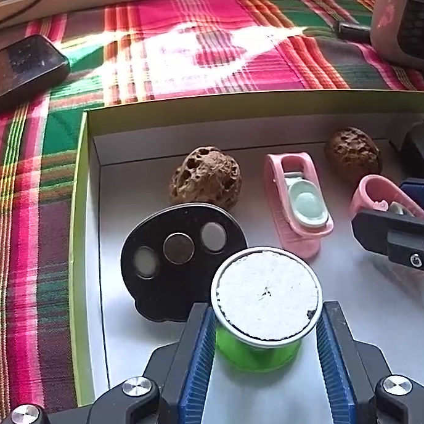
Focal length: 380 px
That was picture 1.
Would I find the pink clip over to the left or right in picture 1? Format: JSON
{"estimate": "right"}
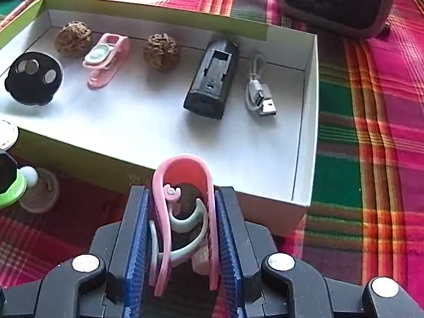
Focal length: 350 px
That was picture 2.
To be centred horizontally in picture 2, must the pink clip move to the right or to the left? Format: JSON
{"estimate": "right"}
